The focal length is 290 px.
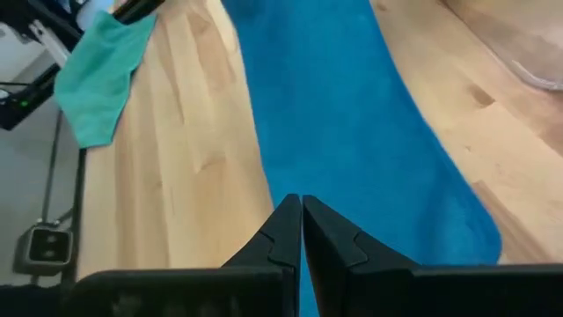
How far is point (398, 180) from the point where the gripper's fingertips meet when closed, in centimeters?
12.6

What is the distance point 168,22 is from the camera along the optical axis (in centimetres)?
50.7

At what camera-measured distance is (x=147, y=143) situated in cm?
38.2

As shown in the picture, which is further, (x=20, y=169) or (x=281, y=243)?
(x=20, y=169)

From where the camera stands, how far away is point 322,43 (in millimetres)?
285

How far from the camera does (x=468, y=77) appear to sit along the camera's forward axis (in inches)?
8.75

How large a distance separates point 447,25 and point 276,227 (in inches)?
10.42

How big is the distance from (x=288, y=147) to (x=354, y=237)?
0.20m

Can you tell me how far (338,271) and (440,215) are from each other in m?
0.15

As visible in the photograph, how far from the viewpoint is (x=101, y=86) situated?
0.49 metres

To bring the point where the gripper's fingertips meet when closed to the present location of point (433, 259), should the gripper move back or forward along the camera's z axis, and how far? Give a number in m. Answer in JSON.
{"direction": "forward", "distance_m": 0.070}

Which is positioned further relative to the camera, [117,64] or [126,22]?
[126,22]

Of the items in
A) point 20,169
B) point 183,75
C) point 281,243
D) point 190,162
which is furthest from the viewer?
point 20,169

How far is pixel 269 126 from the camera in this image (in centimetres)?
28.2

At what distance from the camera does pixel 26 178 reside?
237.0cm

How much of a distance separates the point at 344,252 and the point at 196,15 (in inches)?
19.64

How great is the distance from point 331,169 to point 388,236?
68mm

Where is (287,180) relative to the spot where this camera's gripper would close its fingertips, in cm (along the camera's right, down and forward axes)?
(-0.4, 0.2, 14.3)

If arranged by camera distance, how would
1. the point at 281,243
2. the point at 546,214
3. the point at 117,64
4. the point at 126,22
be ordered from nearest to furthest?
the point at 281,243
the point at 546,214
the point at 117,64
the point at 126,22

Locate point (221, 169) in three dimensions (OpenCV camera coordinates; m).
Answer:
(-0.061, 0.013, 0.301)

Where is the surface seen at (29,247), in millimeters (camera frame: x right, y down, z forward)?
(-273, 99, 310)

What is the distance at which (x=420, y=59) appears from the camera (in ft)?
0.81

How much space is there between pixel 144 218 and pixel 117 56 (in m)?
0.35

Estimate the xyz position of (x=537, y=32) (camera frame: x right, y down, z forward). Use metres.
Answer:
(0.193, -0.093, 0.213)

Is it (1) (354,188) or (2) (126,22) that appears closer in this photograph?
(1) (354,188)

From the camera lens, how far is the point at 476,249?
173mm

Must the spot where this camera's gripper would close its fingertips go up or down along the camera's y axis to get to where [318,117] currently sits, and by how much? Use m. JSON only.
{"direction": "up", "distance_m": 0.055}
